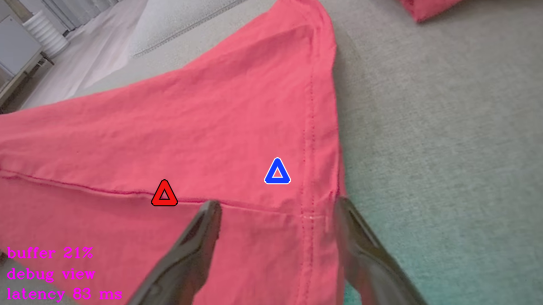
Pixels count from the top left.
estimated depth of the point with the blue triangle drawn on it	15.5 centimetres.
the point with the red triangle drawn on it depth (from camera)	16.8 centimetres.
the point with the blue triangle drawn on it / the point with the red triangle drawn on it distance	7.2 centimetres.
